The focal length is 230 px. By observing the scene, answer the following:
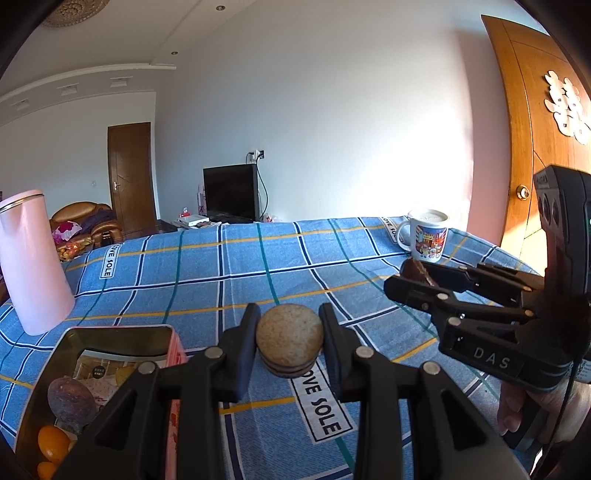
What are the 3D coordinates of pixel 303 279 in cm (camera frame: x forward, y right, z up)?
(36.4, 2.3, -4.4)

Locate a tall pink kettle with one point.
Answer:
[31, 262]

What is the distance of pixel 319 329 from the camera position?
102 mm

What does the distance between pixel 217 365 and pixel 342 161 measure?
1372 mm

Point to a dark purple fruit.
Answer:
(70, 401)

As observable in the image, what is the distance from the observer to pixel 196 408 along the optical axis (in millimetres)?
50

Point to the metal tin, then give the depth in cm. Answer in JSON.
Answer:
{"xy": [118, 334], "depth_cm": 17.4}

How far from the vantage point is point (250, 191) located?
161.7 cm

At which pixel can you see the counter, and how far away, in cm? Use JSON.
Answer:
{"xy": [259, 259], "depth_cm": 39.9}

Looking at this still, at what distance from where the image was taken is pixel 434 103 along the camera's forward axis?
76.9 cm

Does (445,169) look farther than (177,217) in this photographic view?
No

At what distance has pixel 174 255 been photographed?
1.232ft

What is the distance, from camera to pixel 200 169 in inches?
93.96

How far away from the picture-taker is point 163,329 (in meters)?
0.182

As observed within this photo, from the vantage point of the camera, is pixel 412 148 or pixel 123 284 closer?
pixel 123 284

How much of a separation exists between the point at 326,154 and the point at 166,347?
1378 mm

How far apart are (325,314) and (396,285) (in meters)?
0.070

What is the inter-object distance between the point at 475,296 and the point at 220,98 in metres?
2.458

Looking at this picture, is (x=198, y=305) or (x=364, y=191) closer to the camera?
(x=198, y=305)

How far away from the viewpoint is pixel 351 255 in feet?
1.421

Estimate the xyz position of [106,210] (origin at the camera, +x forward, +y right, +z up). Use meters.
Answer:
(2.532, -2.740, 0.639)
